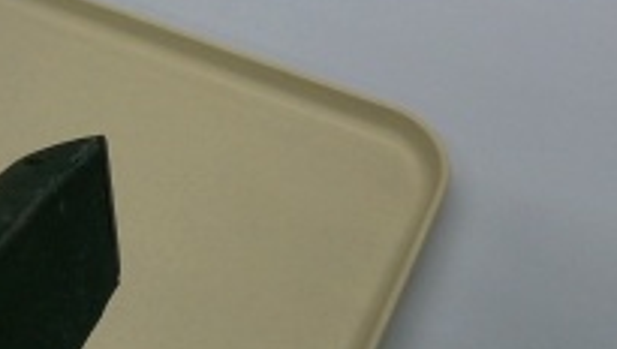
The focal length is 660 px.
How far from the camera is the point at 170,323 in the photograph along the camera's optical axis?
0.705 feet

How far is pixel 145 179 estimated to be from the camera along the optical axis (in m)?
0.252

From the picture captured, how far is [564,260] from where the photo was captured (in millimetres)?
233

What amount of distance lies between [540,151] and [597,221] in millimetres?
37

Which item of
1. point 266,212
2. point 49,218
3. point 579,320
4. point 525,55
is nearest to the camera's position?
point 49,218

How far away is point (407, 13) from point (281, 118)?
0.098m

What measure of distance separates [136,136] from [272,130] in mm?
54

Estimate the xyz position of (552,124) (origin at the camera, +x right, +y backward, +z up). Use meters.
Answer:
(0.105, -0.276, 0.021)

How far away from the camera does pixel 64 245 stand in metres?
0.081

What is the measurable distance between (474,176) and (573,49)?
0.329ft

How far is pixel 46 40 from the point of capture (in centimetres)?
30.1

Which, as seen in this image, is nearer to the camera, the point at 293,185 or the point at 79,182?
the point at 79,182

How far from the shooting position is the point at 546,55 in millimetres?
304

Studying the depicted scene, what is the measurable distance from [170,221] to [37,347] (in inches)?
6.48

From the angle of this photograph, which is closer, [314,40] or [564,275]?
[564,275]

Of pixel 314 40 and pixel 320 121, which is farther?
pixel 314 40

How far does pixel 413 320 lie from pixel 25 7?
23.6 cm

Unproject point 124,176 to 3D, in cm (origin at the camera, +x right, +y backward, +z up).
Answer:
(-6.9, -25.2, 0.0)

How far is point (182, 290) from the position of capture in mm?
222

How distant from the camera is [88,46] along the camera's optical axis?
300mm

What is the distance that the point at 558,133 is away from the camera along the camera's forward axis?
0.272 m

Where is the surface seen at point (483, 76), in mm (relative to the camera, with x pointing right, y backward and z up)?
(80, -294, 45)

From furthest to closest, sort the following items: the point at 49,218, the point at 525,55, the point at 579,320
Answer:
the point at 525,55
the point at 579,320
the point at 49,218
